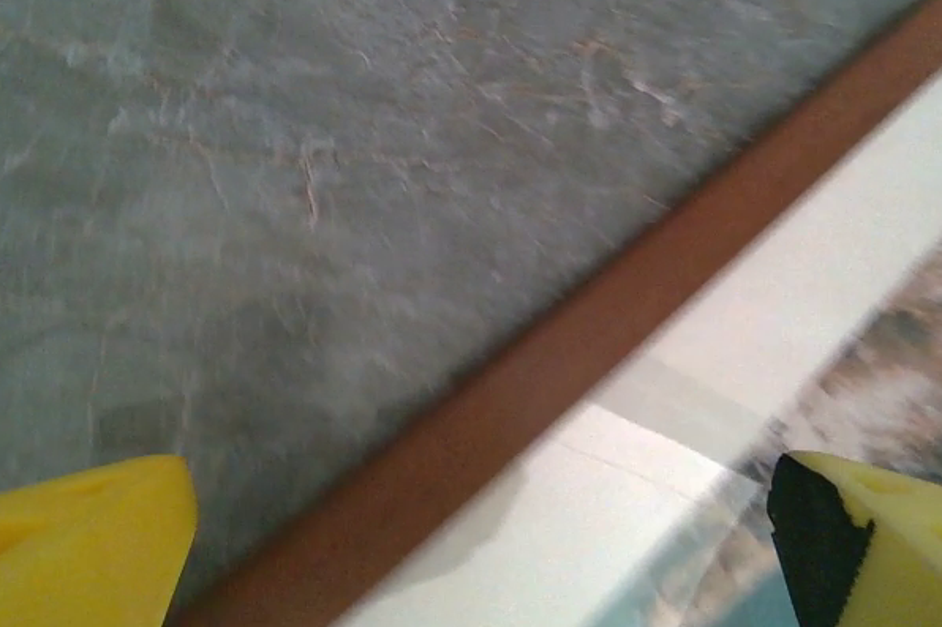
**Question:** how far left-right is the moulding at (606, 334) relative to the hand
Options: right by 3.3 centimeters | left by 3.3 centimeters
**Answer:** right by 3.3 centimeters

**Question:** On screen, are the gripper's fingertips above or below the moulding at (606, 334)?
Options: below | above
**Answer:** below

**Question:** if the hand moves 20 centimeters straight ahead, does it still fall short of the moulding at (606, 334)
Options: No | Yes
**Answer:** No

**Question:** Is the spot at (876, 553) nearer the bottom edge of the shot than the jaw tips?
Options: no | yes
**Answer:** yes

